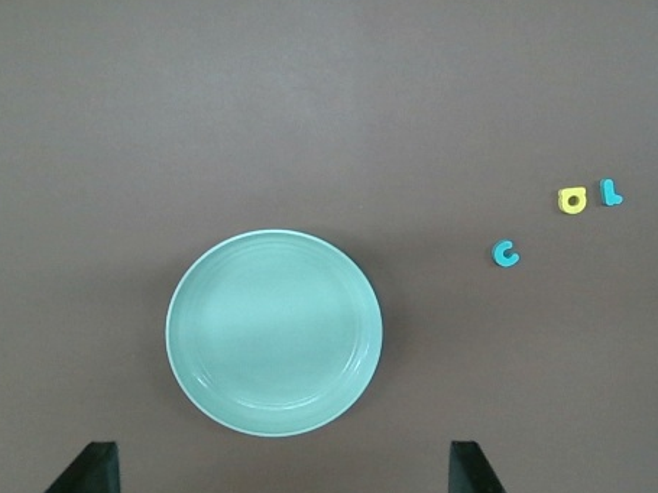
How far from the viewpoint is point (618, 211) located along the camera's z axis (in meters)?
0.546

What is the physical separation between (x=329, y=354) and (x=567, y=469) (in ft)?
0.926

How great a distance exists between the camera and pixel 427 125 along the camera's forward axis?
0.520m

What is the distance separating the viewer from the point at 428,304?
1.790 feet

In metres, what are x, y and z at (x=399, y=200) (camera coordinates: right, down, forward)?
(0.066, -0.043, 0.528)

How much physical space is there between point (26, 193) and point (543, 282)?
0.493 meters

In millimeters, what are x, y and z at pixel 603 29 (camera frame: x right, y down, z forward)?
(255, -201, 518)

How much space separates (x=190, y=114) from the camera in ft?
1.647

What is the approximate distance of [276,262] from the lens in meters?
0.525

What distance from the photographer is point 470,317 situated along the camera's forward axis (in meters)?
0.551

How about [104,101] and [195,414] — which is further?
[195,414]

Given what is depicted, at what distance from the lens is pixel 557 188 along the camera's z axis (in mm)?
538

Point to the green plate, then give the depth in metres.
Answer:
(275, 333), 0.536 metres

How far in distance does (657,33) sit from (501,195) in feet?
0.684

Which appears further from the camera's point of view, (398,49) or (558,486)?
(558,486)

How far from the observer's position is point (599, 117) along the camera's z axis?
0.531 meters

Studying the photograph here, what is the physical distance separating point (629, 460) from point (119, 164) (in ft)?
1.945

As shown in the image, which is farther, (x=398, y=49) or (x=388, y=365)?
(x=388, y=365)
